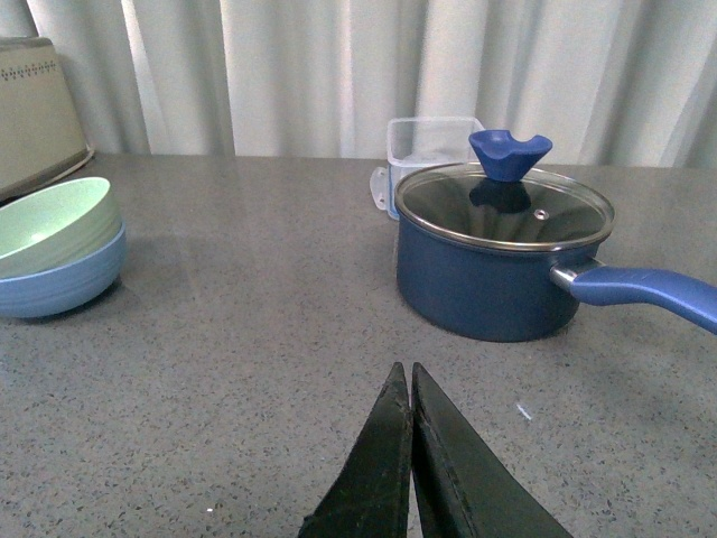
- Let me know the depth of point (517, 151). (in mm) Answer in JSON.
- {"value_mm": 321}
- Range to point (419, 74) (mm)? Answer in JSON.
- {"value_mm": 689}
- Next: depth of point (376, 277) minus depth of point (371, 387). (in mm) Answer in JSON.
- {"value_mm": 123}
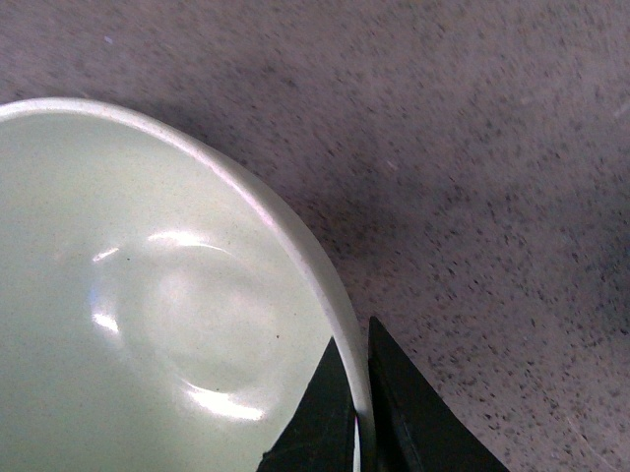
- Let me know the depth of point (90, 216). (in mm) Answer in JSON.
- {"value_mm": 133}
- Range to point (29, 446) (mm)? Answer in JSON.
- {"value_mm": 136}
- Next: depth of point (236, 153) minus depth of point (164, 377). (in mm) Answer in JSON.
- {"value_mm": 74}
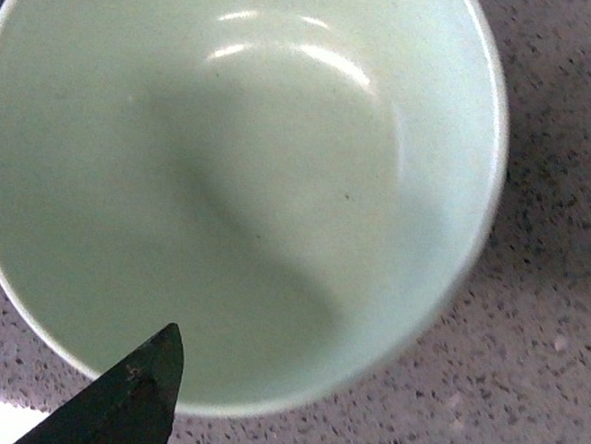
- Let me know the depth of point (23, 3). (in mm) Answer in JSON.
- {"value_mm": 138}
- Range to point (344, 289) (mm)? Answer in JSON.
- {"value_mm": 172}
